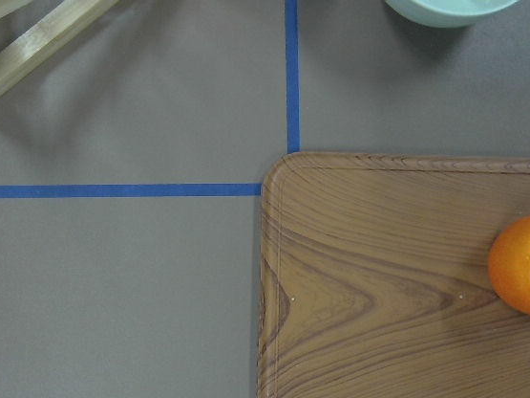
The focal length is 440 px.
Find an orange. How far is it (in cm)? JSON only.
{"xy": [519, 262], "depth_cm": 29.9}
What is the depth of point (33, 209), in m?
0.351
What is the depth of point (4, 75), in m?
0.341
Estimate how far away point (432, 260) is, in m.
0.340
